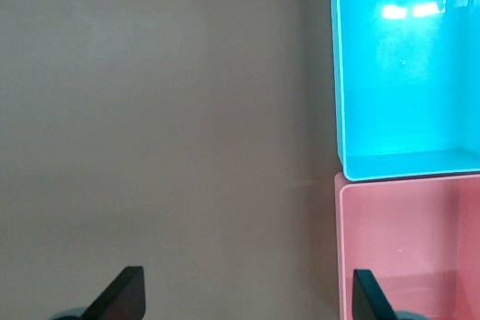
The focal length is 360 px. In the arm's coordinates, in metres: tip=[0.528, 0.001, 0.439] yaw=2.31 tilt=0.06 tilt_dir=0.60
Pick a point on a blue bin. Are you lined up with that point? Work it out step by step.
Blue bin: pixel (339, 54)
Spot straight below the gripper: (267, 138)
Error right in the image ≈ 0.100 m
Error up in the image ≈ 0.127 m
Image right, in the arm's axes = (cos(yaw), sin(yaw)) = (cos(2.31), sin(2.31)) = (-0.674, 0.739)
Image up, in the arm's axes = (-sin(yaw), cos(yaw)) = (-0.739, -0.674)
Move = error right × image right + error up × image up = 0.100 × (-0.674, 0.739) + 0.127 × (-0.739, -0.674) = (-0.161, -0.012) m
New position = tip + move = (0.528, 0.001) + (-0.161, -0.012) = (0.367, -0.011) m
Length of the move = √((-0.161)² + (-0.012)²) = 0.161 m
Lined up (within 0.02 m)? 0.161 ≥ 0.02, so no
